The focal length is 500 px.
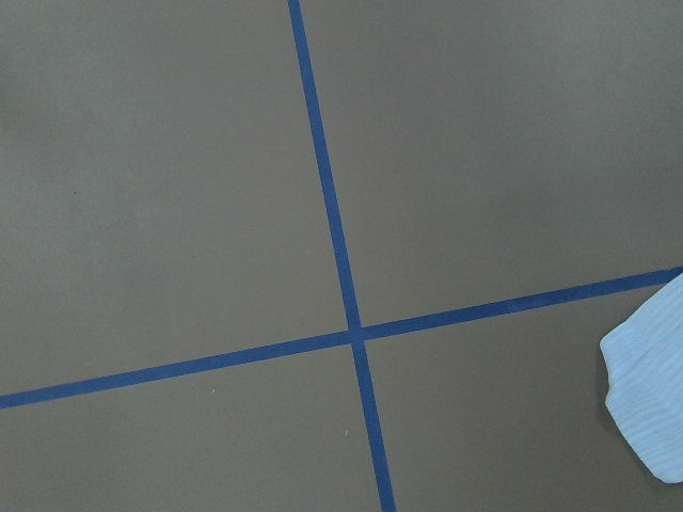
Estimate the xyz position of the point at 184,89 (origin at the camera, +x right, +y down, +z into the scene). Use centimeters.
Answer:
(-13.4, -14.4, 42.0)

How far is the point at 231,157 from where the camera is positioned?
0.41m

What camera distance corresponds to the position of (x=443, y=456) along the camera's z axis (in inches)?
13.85

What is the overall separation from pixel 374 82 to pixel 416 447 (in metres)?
0.28

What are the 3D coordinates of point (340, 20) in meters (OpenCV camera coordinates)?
(-0.001, -0.201, 0.419)

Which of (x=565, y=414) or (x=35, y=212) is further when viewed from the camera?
(x=35, y=212)

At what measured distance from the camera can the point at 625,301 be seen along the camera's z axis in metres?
0.36

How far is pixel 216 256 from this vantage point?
0.39m

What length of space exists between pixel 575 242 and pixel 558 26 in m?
0.18

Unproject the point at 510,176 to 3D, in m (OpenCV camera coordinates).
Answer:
(0.130, -0.064, 0.384)

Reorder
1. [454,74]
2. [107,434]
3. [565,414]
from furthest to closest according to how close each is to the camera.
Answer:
[454,74] → [107,434] → [565,414]

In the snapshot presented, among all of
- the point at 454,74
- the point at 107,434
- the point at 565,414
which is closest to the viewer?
the point at 565,414

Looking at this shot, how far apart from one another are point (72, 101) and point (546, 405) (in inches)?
17.87

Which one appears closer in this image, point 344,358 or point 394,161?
point 344,358

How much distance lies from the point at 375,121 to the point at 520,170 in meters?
0.12

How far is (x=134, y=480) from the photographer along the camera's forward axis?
1.202 feet

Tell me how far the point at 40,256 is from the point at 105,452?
166mm

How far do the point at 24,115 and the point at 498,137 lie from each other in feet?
1.32

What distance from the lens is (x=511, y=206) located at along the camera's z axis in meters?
0.38

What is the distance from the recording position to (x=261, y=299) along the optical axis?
38.3 cm

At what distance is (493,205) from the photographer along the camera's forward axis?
38.1 centimetres

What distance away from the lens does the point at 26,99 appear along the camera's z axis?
43.1 centimetres
